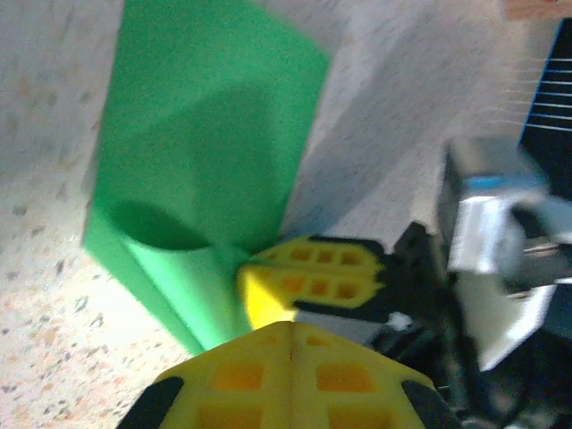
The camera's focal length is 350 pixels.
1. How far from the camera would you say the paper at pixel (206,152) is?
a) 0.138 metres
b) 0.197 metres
a
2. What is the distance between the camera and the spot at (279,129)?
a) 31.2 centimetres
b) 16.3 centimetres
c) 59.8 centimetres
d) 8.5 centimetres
b
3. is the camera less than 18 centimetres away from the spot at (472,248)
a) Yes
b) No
a
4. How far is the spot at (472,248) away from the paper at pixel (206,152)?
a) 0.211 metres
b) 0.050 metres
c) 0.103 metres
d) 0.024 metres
c
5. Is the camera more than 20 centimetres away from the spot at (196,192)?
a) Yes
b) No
b
